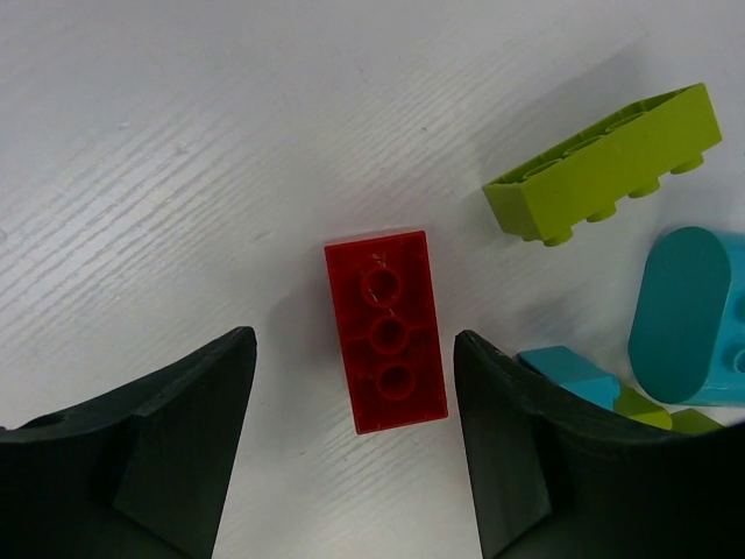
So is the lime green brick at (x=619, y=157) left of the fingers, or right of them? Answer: For the lime green brick at (x=619, y=157), it's right.
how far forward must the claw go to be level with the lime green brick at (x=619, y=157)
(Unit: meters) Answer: That'd be 0.030 m.
